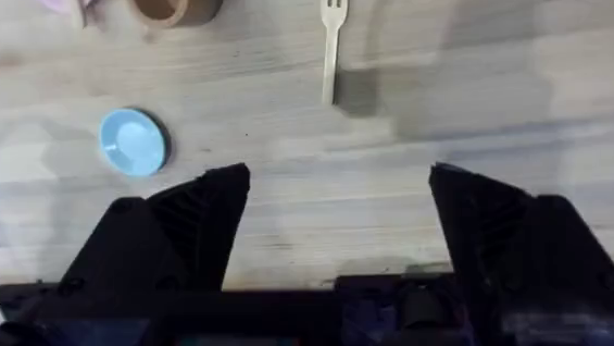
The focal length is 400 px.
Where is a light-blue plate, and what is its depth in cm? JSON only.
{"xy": [135, 141], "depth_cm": 44.9}
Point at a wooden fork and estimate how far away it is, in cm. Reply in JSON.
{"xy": [331, 36], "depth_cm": 37.7}
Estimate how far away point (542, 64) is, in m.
0.36
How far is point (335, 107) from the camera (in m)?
0.40
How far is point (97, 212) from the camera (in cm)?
49.6
